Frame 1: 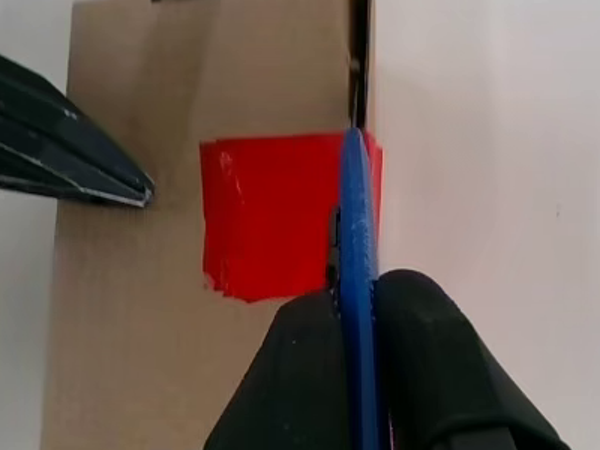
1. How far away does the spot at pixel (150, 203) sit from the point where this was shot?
181 mm.
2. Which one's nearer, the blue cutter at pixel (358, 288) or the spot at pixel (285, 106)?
The blue cutter at pixel (358, 288).
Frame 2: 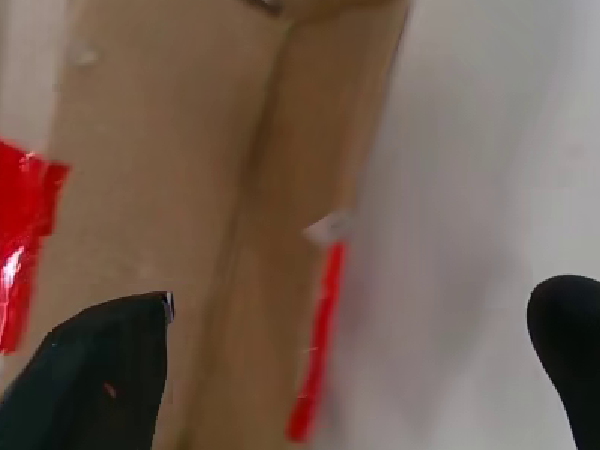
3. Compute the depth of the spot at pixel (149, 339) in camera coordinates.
89 mm.
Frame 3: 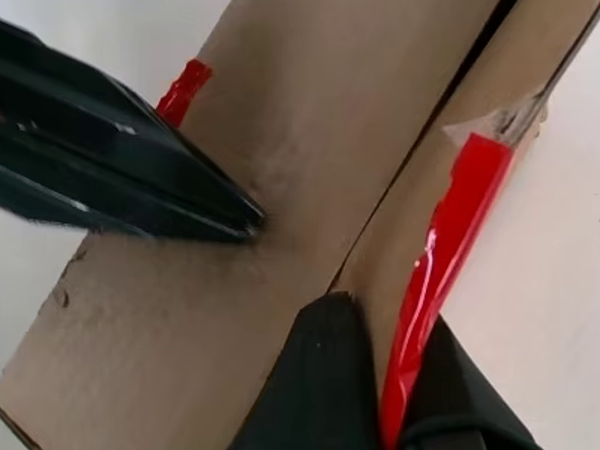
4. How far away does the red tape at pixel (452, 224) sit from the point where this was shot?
62 mm.
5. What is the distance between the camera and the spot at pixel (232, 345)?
113 mm.
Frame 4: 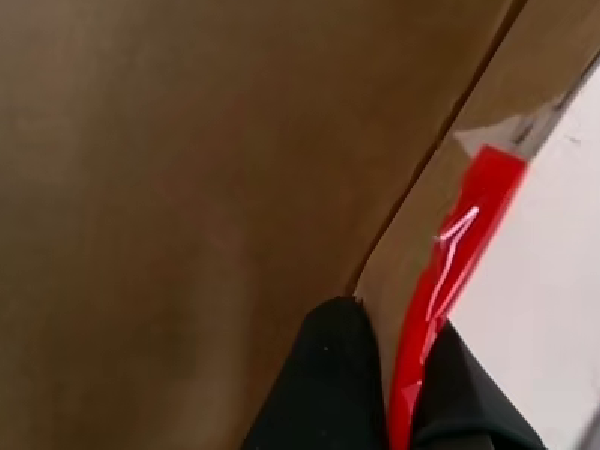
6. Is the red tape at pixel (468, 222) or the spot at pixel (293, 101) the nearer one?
The red tape at pixel (468, 222).
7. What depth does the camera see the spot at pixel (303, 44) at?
126 mm.
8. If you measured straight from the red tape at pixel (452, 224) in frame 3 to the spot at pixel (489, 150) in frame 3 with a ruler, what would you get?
9 mm.
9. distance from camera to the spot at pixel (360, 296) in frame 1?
82 mm.
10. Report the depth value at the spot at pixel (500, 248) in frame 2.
134 mm.
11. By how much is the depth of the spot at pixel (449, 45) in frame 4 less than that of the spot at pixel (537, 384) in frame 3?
73 mm.
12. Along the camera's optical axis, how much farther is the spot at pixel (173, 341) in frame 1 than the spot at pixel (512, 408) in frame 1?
108 mm.
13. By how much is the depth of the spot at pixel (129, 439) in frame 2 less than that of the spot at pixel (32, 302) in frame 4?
48 mm.
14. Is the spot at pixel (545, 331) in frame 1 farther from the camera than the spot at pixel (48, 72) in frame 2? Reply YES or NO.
YES.
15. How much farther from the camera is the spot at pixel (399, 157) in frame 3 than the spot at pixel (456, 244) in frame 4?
50 mm.
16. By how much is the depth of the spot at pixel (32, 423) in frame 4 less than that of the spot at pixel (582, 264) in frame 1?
93 mm.
